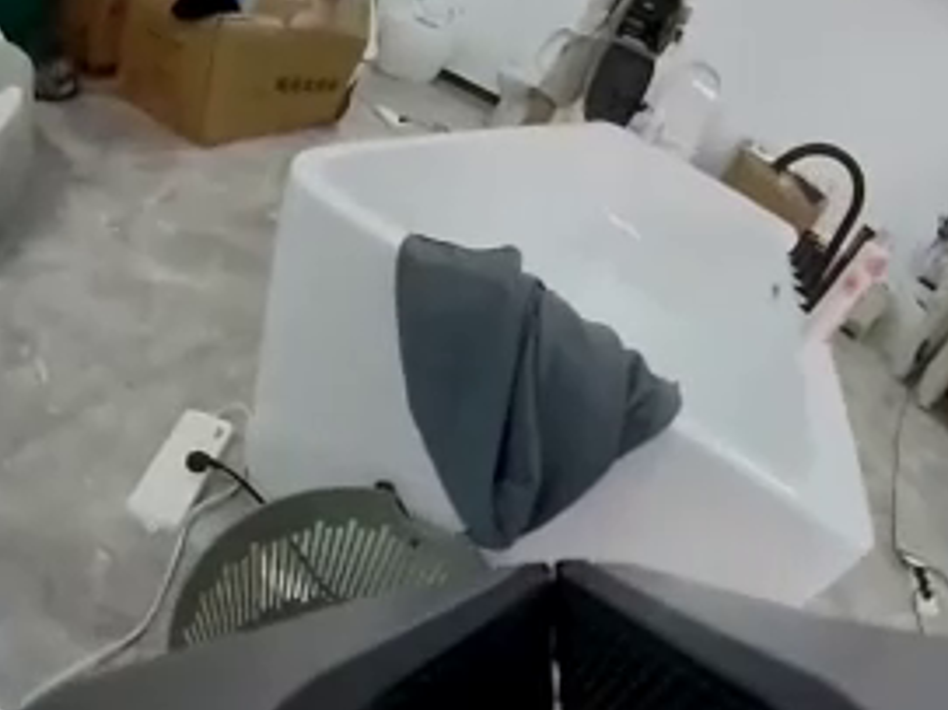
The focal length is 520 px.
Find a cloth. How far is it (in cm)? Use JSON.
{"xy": [508, 379], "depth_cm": 40.0}
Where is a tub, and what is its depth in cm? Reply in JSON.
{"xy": [718, 442], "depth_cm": 44.0}
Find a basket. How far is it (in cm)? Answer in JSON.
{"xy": [309, 554], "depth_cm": 57.7}
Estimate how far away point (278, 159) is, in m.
1.736
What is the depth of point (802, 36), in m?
2.993
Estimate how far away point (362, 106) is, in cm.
252.9
